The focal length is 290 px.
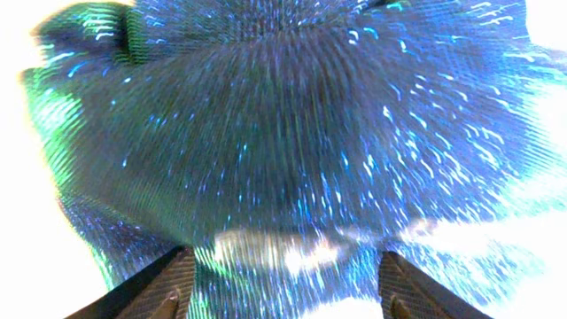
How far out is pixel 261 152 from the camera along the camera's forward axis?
13.9 cm

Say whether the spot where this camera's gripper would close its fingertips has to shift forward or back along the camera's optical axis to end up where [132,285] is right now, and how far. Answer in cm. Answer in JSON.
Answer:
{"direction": "back", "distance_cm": 2.9}

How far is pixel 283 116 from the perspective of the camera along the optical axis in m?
0.14

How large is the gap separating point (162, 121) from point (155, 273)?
0.09 metres

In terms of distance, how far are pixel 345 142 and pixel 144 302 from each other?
4.16 inches

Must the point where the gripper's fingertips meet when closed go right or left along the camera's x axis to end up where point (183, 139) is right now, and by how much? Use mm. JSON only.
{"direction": "left", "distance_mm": 48}

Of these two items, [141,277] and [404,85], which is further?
[404,85]

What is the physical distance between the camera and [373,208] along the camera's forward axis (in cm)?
14.6

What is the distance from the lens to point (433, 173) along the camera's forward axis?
0.14m

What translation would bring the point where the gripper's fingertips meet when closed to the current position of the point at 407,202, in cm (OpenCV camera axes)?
(6.3, -1.2, 5.1)

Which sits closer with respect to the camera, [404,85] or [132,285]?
[132,285]

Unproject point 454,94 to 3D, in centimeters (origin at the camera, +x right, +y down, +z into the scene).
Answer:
(8.4, -3.3, 14.2)

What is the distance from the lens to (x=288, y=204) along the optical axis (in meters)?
0.14

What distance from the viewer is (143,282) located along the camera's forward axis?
68 millimetres

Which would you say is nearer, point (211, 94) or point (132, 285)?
point (132, 285)

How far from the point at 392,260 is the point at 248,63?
10.2 cm

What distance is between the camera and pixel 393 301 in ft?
0.27

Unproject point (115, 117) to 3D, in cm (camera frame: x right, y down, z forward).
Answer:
(-8.3, -2.1, 14.0)

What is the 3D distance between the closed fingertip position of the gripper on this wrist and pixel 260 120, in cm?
6.8

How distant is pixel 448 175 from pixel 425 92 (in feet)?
0.14

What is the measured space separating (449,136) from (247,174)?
0.335 feet

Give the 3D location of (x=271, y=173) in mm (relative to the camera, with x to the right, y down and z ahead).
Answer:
(-7, 6, 141)

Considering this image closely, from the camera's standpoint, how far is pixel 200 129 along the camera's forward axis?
137mm

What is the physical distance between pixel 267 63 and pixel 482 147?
114 mm

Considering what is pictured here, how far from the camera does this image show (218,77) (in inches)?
5.31
